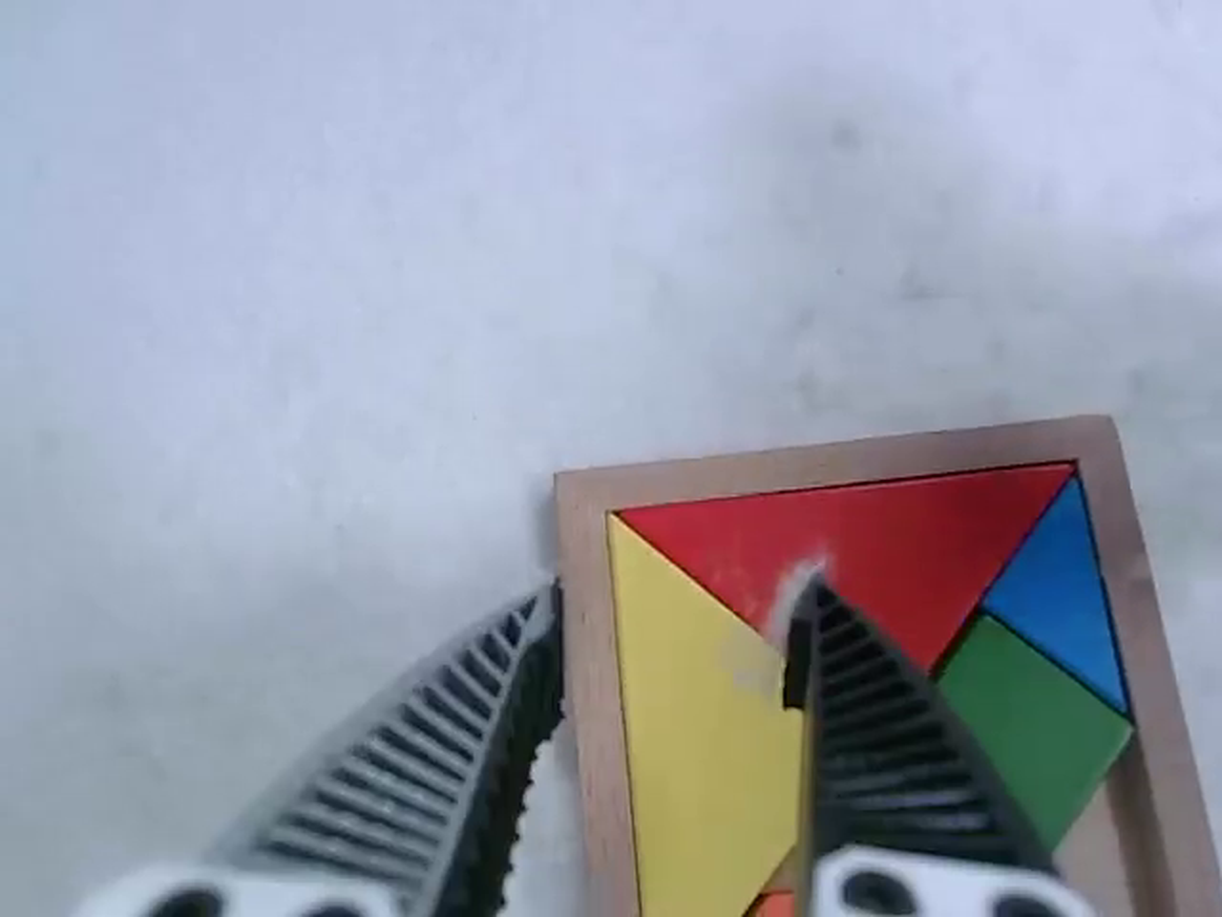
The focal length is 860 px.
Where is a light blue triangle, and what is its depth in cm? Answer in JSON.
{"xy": [1062, 585], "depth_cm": 17.1}
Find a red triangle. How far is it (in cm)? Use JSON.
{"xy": [860, 545], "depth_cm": 17.3}
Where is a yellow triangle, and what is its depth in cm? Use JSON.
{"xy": [699, 746], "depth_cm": 16.6}
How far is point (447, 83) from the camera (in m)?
0.208
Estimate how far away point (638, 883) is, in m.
0.161
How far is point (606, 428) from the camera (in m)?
0.189
